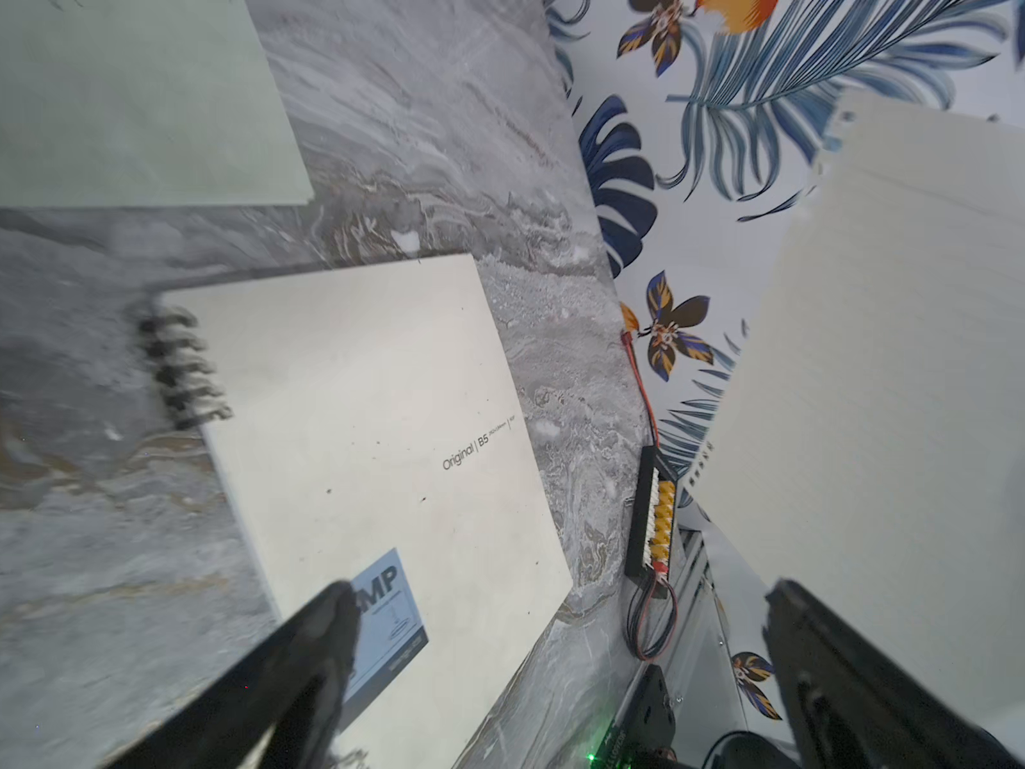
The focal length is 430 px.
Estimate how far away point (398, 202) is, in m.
0.283
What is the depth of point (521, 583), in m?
0.311
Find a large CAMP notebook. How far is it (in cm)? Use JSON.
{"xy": [339, 377], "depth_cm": 23.0}
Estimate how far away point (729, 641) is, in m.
0.609
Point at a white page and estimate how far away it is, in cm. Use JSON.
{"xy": [121, 100], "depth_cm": 17.7}
